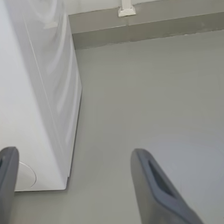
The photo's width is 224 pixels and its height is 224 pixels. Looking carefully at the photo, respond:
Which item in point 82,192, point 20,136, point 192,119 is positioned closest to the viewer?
point 20,136

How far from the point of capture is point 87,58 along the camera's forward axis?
1049 millimetres

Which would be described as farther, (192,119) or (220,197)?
(192,119)

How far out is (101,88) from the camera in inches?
34.50

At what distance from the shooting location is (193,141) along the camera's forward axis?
2.189ft

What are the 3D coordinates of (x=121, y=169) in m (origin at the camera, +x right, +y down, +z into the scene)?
(0.019, 0.124, 0.624)

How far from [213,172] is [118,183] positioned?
0.186 metres

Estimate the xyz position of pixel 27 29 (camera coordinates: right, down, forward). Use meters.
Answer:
(-0.128, -0.126, 0.418)

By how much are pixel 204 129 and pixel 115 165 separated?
0.225m

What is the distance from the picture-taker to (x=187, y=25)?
1.047m

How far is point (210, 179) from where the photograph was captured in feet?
1.916

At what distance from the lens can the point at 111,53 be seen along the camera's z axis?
1.054 m

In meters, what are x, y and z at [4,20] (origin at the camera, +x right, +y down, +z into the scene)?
(-0.143, -0.123, 0.360)

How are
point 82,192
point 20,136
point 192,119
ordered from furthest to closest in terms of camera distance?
point 192,119, point 82,192, point 20,136

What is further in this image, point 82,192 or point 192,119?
point 192,119

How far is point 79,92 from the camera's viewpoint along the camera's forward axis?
792 mm

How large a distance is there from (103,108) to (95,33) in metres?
0.359

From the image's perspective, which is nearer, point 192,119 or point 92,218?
point 92,218

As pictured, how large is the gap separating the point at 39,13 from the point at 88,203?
0.370 meters

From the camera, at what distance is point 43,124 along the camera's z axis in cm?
47.0

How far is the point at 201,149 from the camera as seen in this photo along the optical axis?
25.42 inches

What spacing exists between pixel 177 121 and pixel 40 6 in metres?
0.428

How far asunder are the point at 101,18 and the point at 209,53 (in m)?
0.398
